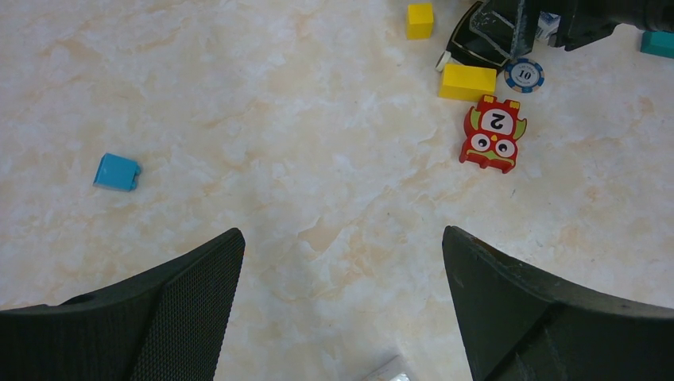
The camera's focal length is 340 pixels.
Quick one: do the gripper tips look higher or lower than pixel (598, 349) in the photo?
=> higher
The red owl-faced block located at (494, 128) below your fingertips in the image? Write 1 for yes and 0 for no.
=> 0
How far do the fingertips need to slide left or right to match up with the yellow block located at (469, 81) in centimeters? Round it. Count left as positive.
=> -12
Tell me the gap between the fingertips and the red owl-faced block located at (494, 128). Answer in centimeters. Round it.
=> 24
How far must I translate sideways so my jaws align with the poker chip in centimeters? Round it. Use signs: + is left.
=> -19
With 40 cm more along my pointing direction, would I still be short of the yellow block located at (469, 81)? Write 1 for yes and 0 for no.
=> 0
